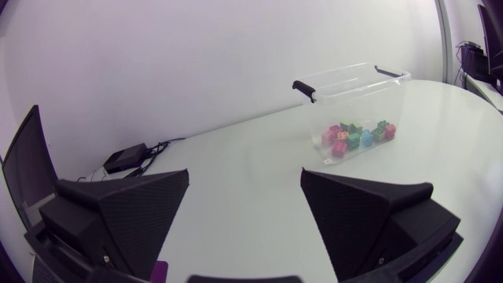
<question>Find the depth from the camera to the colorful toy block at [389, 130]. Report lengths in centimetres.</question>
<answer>34.5 centimeters</answer>
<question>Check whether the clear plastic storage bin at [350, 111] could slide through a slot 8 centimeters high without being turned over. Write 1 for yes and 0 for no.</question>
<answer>0</answer>
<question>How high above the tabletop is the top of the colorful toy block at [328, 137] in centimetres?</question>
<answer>7.8 centimeters</answer>
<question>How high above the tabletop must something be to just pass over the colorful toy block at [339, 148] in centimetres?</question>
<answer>4.9 centimeters</answer>
